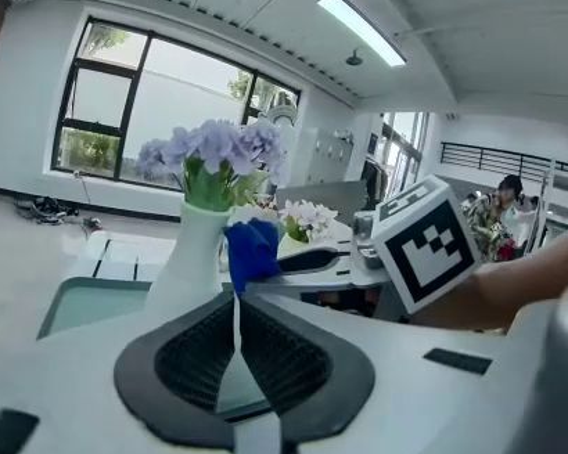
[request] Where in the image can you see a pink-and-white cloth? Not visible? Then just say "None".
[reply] None
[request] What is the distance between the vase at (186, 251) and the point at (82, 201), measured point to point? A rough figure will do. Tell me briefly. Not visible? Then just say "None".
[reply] Around 9 feet.
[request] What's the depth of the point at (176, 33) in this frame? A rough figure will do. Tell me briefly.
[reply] It's 6 feet away.
